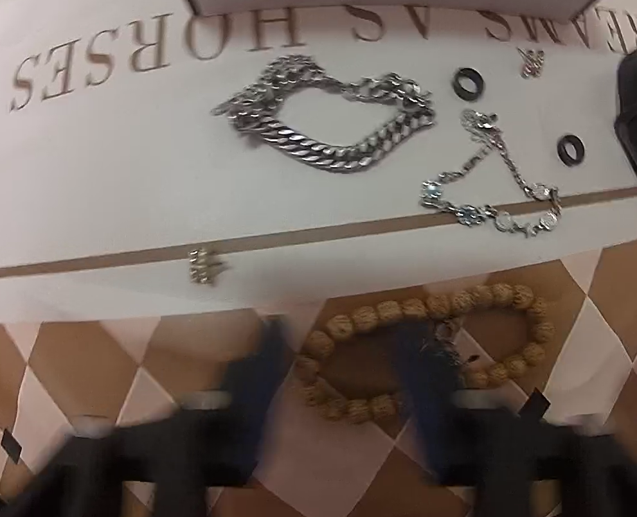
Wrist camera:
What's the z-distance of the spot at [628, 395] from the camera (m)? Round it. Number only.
0.14
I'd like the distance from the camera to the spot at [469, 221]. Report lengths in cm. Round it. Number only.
14
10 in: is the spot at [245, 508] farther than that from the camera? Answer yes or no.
no
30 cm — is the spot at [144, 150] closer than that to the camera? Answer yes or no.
yes
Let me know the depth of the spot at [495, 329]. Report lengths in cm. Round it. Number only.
14
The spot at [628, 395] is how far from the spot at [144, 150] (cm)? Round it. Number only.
24
